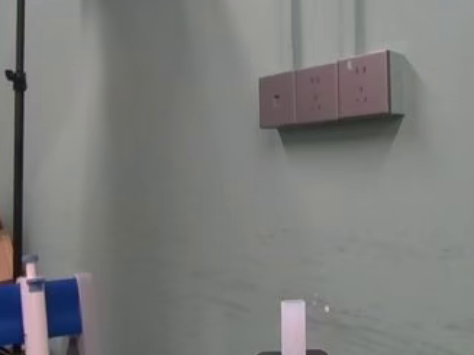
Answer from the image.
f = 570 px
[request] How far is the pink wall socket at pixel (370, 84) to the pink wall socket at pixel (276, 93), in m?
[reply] roughly 0.190 meters
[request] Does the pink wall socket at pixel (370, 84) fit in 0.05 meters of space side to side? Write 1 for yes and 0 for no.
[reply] 0
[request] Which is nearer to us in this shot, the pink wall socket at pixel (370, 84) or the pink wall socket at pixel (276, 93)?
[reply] the pink wall socket at pixel (370, 84)
